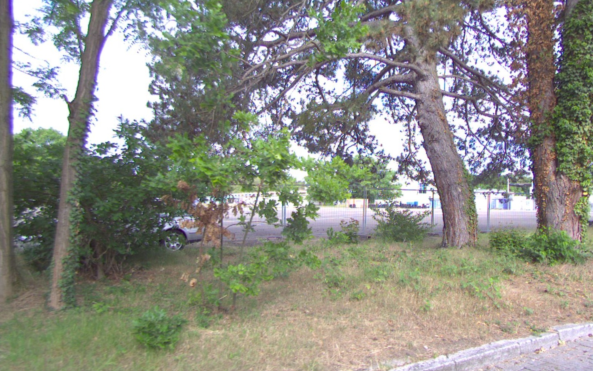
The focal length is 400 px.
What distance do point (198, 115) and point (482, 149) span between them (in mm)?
11020

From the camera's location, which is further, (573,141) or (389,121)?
(389,121)

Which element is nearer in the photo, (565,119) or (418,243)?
(565,119)

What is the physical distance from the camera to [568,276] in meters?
6.38

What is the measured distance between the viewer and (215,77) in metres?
3.62

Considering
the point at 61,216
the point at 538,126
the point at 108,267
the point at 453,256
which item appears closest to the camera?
the point at 61,216

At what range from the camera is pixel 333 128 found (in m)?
16.1

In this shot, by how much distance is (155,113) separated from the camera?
8.82 m

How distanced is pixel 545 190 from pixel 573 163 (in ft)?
2.36

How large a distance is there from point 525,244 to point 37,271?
880cm

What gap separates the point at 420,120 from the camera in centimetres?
1016

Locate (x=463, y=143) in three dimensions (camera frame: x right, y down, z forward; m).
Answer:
(6.05, -1.45, 14.25)

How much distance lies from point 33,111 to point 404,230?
440 inches

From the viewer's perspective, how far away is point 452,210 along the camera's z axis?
9.53 meters

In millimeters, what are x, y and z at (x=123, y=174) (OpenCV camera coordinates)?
(-2540, -151, 6138)

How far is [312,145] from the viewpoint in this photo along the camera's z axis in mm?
16656

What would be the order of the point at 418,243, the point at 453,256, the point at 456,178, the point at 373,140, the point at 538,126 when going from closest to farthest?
1. the point at 453,256
2. the point at 538,126
3. the point at 456,178
4. the point at 418,243
5. the point at 373,140

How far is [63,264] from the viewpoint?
16.2ft

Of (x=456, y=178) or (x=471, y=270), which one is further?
(x=456, y=178)

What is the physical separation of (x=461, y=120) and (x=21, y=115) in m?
12.1

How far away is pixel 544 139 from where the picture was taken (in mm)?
8261

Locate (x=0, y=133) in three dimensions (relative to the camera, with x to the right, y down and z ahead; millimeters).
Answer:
(-3383, -568, 4886)

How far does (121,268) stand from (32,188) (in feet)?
5.90
